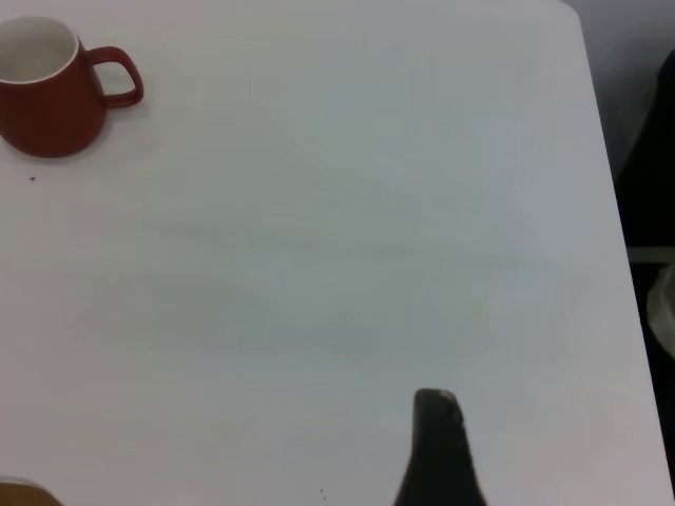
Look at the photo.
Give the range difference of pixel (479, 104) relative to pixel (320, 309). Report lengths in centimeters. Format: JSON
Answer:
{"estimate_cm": 12.0}
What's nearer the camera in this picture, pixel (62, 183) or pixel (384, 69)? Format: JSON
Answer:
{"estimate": "pixel (62, 183)"}
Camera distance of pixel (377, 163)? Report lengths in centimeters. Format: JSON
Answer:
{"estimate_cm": 58.0}
